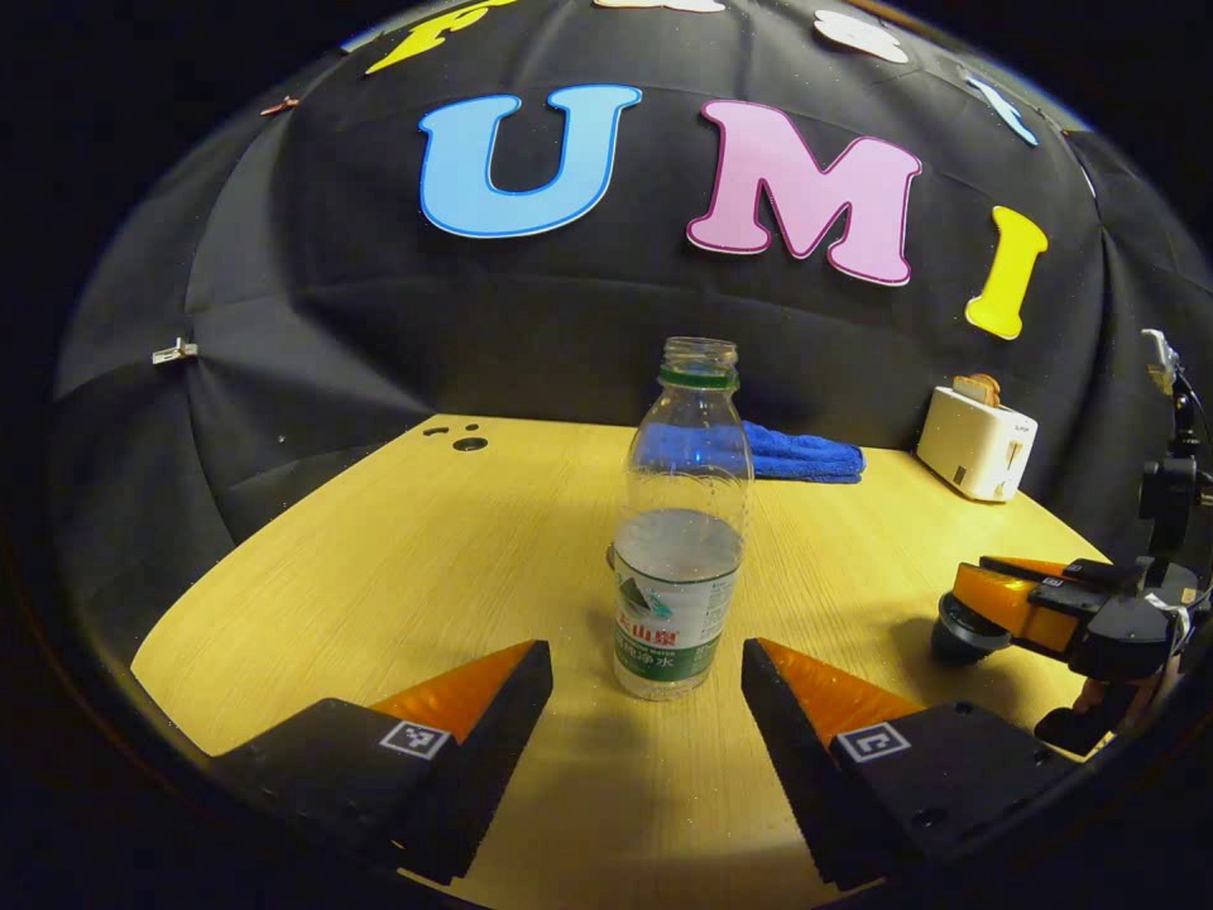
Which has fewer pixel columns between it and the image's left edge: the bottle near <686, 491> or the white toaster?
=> the bottle
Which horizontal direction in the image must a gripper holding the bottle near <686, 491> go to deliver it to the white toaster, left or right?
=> right
